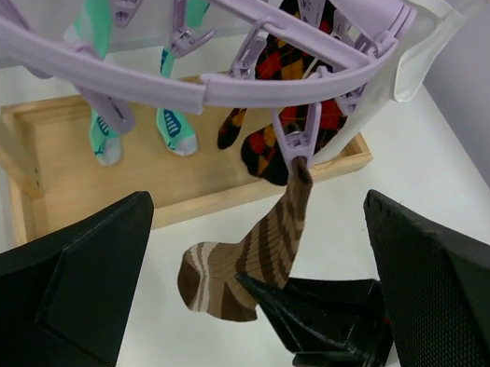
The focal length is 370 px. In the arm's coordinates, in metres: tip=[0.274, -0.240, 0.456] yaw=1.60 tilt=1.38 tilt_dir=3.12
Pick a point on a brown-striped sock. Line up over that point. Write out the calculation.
Brown-striped sock: pixel (266, 246)
Going straight down, the gripper lands at: (199, 293)
Offset right in the image ≈ 0.044 m
Offset up in the image ≈ 0.023 m
Image right, in the arm's axes = (cos(yaw), sin(yaw)) = (cos(1.60), sin(1.60)) = (-0.029, 1.000)
Image up, in the arm's axes = (-sin(yaw), cos(yaw)) = (-1.000, -0.029)
Move = offset right * image right + offset up * image up = 0.044 * (-0.029, 1.000) + 0.023 * (-1.000, -0.029) = (-0.024, 0.043) m
Goal = tip + move = (0.274, -0.240) + (-0.024, 0.043) = (0.250, -0.197) m
Distance to move = sqrt((-0.024)^2 + 0.043^2) = 0.049 m
Lined up already (within 0.02 m)? 0.049 >= 0.02, so no
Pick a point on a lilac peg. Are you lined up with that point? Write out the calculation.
Lilac peg: pixel (297, 140)
Going straight down, the gripper lands at: (199, 293)
Offset right in the image ≈ 0.042 m
Offset up in the image ≈ 0.069 m
Image right, in the arm's axes = (cos(yaw), sin(yaw)) = (cos(1.60), sin(1.60)) = (-0.029, 1.000)
Image up, in the arm's axes = (-sin(yaw), cos(yaw)) = (-1.000, -0.029)
Move = offset right * image right + offset up * image up = 0.042 * (-0.029, 1.000) + 0.069 * (-1.000, -0.029) = (-0.070, 0.040) m
Goal = tip + move = (0.274, -0.240) + (-0.070, 0.040) = (0.204, -0.200) m
Distance to move = sqrt((-0.070)^2 + 0.040^2) = 0.081 m
Lined up (within 0.02 m)? 0.081 >= 0.02, so no
